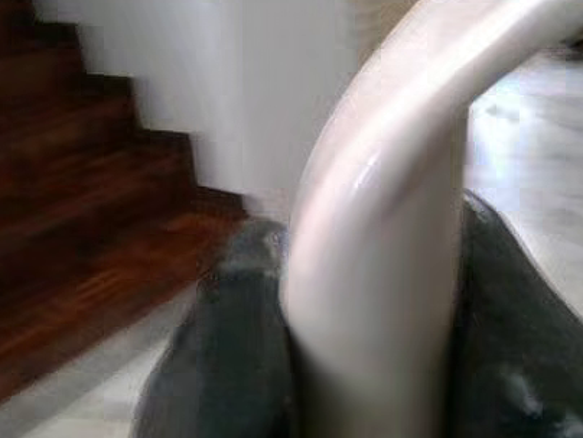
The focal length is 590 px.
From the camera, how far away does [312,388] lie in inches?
2.61

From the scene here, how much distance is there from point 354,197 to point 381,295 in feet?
0.034

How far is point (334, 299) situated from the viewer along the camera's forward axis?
60 mm

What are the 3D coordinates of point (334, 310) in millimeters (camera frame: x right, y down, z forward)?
(4, 9, 61)

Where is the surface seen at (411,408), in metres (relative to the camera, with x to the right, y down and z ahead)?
(0.014, 0.022, 0.067)

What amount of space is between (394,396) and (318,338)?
12 mm

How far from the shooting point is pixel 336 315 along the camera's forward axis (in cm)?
6.1

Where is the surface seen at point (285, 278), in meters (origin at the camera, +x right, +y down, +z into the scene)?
(-0.001, 0.007, 0.065)

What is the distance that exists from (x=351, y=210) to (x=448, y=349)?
2.1cm

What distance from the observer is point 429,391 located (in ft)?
0.219

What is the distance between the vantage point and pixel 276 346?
2.37 inches

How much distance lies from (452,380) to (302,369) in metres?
0.017

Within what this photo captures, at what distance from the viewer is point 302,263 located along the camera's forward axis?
0.061m

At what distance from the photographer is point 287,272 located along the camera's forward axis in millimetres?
64

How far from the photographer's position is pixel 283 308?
6.4cm

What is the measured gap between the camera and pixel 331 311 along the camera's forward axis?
6.1 cm
